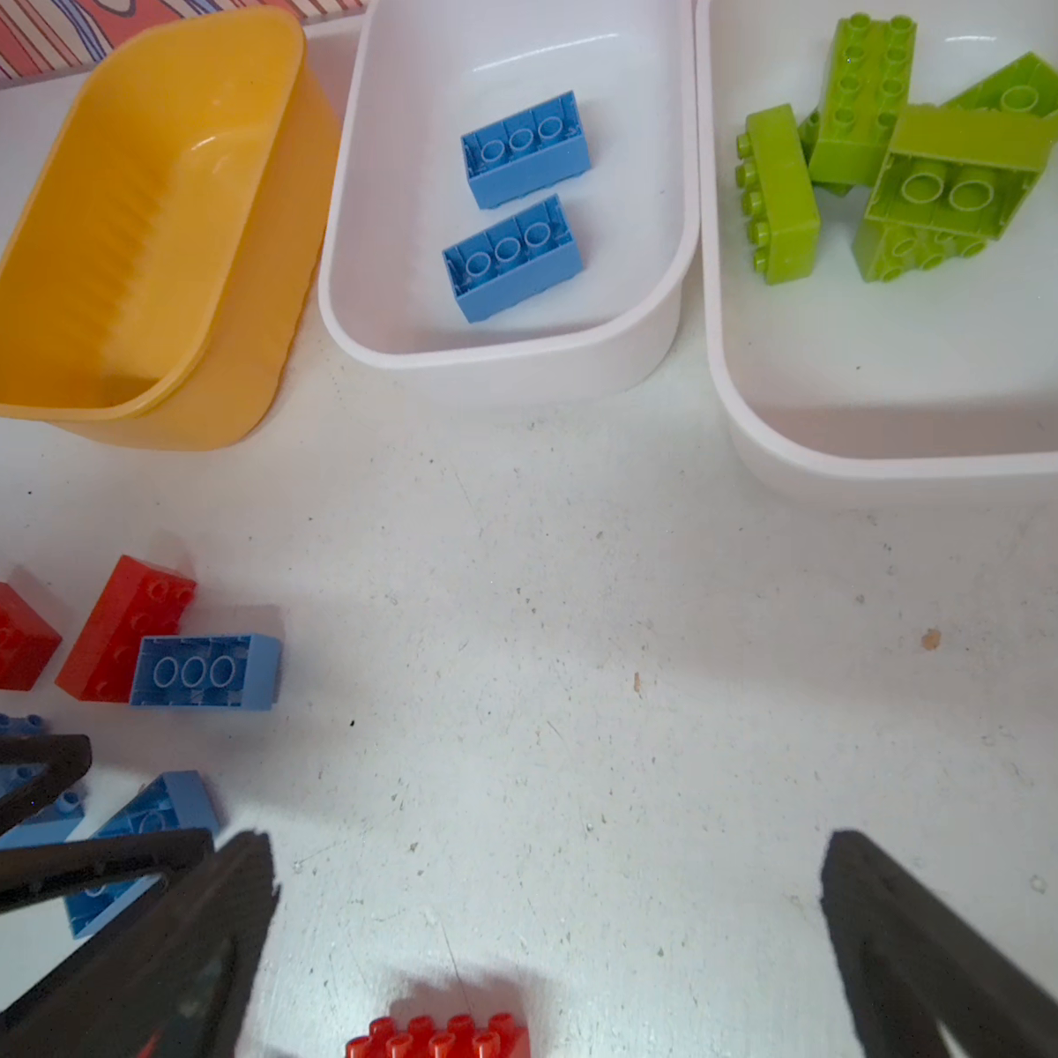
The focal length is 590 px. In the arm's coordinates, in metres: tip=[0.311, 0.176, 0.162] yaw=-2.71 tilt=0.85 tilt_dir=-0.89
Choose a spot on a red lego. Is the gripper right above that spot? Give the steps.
Red lego: at (147, 592)
Where the gripper would land: (640, 800)
Error right in the image ≈ -0.231 m
Error up in the image ≈ 0.087 m
Image right, in the arm's axes = (cos(yaw), sin(yaw)) = (cos(-2.71), sin(-2.71)) = (-0.908, -0.418)
Image up, in the arm's axes = (-sin(yaw), cos(yaw)) = (0.418, -0.908)
Move = error right × image right + error up × image up = -0.231 × (-0.908, -0.418) + 0.087 × (0.418, -0.908) = (0.246, 0.018) m
Target = tip + move = (0.311, 0.176) + (0.246, 0.018) = (0.557, 0.194) m
Length of the move = √(0.246² + 0.018²) = 0.247 m
Lined up (within 0.02 m)? 0.247 ≥ 0.02, so no
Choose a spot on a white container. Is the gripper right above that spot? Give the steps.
White container: at (459, 63)
Where the gripper would land: (640, 800)
Error right in the image ≈ -0.079 m
Error up in the image ≈ 0.376 m
Image right, in the arm's axes = (cos(yaw), sin(yaw)) = (cos(-2.71), sin(-2.71)) = (-0.908, -0.418)
Image up, in the arm's axes = (-sin(yaw), cos(yaw)) = (0.418, -0.908)
Move = error right × image right + error up × image up = -0.079 × (-0.908, -0.418) + 0.376 × (0.418, -0.908) = (0.229, -0.308) m
Target = tip + move = (0.311, 0.176) + (0.229, -0.308) = (0.540, -0.132) m
Length of the move = √(0.229² + (-0.308)²) = 0.384 m
Lined up (within 0.02 m)? 0.384 ≥ 0.02, so no
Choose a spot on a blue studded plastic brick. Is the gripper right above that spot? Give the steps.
Blue studded plastic brick: at (524, 152)
Where the gripper would land: (640, 800)
Error right in the image ≈ -0.038 m
Error up in the image ≈ 0.292 m
Image right, in the arm's axes = (cos(yaw), sin(yaw)) = (cos(-2.71), sin(-2.71)) = (-0.908, -0.418)
Image up, in the arm's axes = (-sin(yaw), cos(yaw)) = (0.418, -0.908)
Move = error right × image right + error up × image up = -0.038 × (-0.908, -0.418) + 0.292 × (0.418, -0.908) = (0.157, -0.249) m
Target = tip + move = (0.311, 0.176) + (0.157, -0.249) = (0.468, -0.073) m
Length of the move = √(0.157² + (-0.249)²) = 0.294 m
Lined up (within 0.02 m)? 0.294 ≥ 0.02, so no
